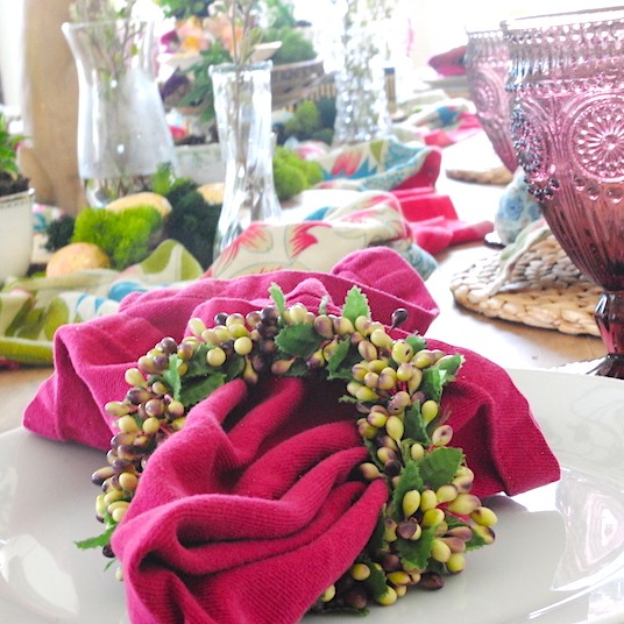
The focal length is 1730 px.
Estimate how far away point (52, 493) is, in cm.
58.4
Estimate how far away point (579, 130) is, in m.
0.639
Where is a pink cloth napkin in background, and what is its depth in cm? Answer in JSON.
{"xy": [171, 313], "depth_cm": 61.5}
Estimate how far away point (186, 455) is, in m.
0.511
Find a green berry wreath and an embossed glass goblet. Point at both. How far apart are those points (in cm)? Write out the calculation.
Green berry wreath: pixel (380, 411), depth ≈ 52.7 cm
Embossed glass goblet: pixel (490, 89), depth ≈ 90.2 cm
Gap across the image ≈ 17.0 cm
Depth gap = 90.2 − 52.7 = 37.5 cm
Straight-line distance = √(gap across the image² + depth gap²) = √(17.0² + 37.5²) = 41.2 cm
